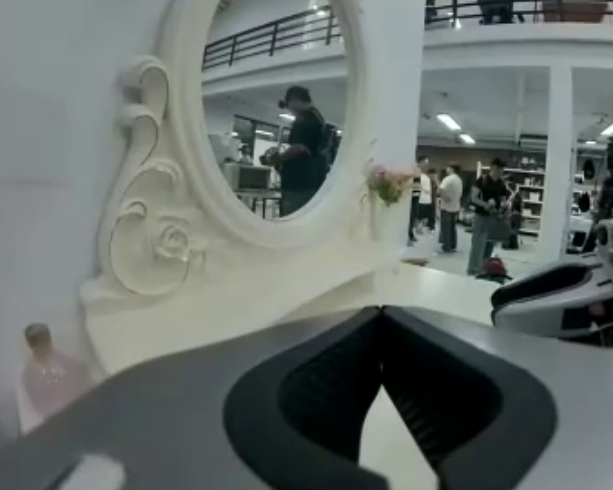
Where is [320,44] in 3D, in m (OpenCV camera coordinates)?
(0.009, -0.471, 0.546)

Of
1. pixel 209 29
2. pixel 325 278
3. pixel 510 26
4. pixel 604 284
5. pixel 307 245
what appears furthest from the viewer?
pixel 510 26

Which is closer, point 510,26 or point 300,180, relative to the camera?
point 300,180

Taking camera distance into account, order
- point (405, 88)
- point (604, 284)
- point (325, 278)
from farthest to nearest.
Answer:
point (405, 88)
point (325, 278)
point (604, 284)

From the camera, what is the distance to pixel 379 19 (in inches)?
24.71

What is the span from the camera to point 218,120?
0.432m

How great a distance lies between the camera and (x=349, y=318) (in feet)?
0.339

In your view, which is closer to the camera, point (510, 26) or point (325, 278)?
point (325, 278)

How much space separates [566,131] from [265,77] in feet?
9.637

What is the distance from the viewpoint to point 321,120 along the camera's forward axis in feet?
2.087

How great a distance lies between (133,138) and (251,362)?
14.75 inches

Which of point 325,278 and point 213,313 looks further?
point 325,278

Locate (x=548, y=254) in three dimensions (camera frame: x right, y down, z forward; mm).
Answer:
(2330, 232, 2072)

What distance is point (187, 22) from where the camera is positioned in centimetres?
30.0

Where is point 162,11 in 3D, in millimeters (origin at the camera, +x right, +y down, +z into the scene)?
(-236, -315, 305)

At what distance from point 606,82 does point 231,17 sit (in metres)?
3.963

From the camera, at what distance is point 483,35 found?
1970 millimetres

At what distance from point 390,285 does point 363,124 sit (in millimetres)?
453

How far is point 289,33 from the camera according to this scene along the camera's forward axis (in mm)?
477

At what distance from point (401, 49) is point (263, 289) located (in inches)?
36.43

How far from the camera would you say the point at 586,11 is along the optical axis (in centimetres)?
126.2

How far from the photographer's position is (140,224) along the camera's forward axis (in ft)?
1.193

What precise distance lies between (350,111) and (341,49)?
0.173 meters
